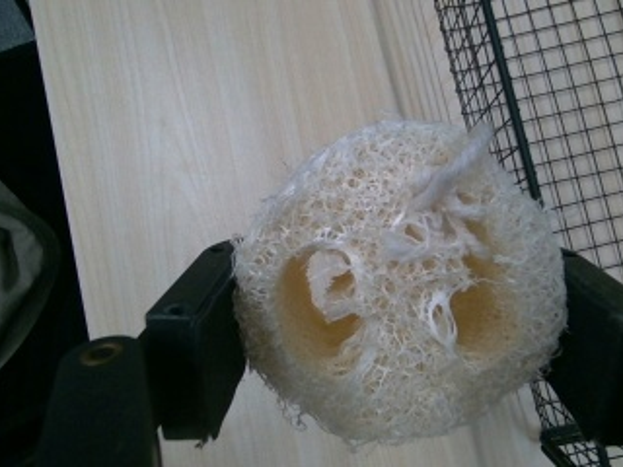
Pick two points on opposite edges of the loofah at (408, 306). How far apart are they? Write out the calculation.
Real size ≈ 5.0 cm
Edges: (312, 159), (478, 413)
Size in pixels = √((478 − 312)² + (413 − 159)²) = 303 px
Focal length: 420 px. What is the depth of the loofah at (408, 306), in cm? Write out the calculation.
Distance = focal length × real size / size in pixels = 420 × 5.0 / 303 = 6.9 cm
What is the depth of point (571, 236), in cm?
24.0
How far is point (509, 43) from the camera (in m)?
0.250
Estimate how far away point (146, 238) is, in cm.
25.4
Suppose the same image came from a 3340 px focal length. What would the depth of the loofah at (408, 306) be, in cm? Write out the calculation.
Distance = focal length × real size / size in pixels = 3340 × 5.0 / 303 = 55.1 cm
